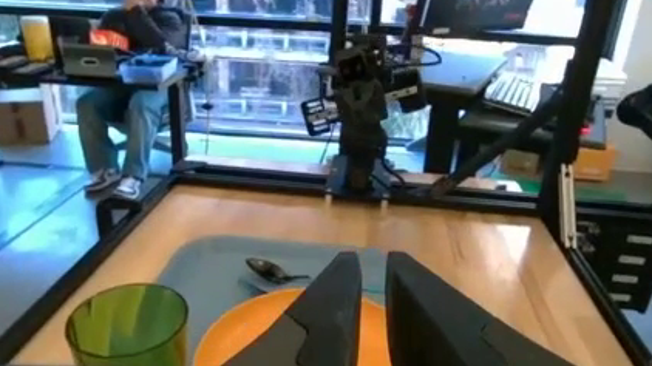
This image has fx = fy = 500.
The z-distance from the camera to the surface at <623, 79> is 279.0 centimeters.
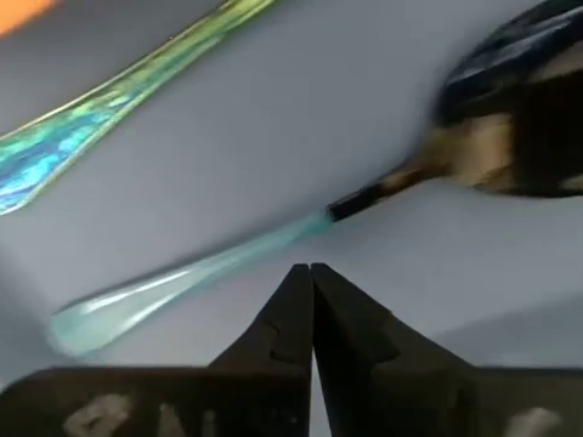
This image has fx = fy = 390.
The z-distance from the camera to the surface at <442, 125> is 9.9 centimeters.
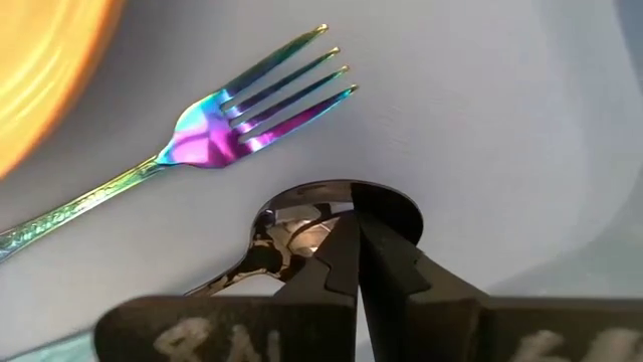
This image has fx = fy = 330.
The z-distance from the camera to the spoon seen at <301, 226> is 11.9 centimeters.
